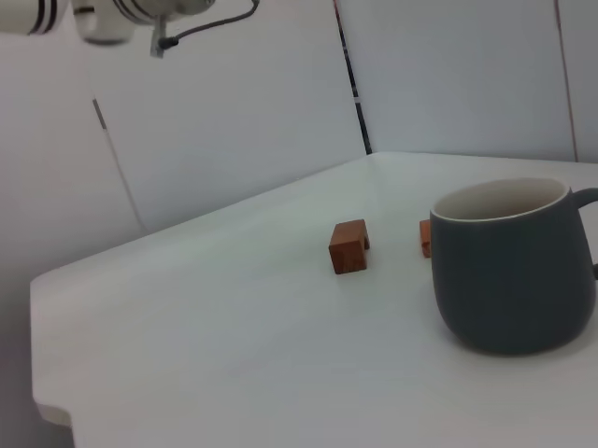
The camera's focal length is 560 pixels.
Relative to the camera, the spot at pixel (101, 329) sits at a depth of 53.8 centimeters.
From the lens, the spot at pixel (109, 276) is about 69.4 centimeters away.
Comparing the spot at pixel (465, 234) and the spot at pixel (281, 368), the more distant object is the spot at pixel (281, 368).
The spot at pixel (429, 92) is at a depth of 82.6 centimeters.
Relative to the camera, the spot at pixel (387, 275) sits at a depth of 48.5 centimeters.
The depth of the spot at pixel (475, 321) is 33.2 centimeters.
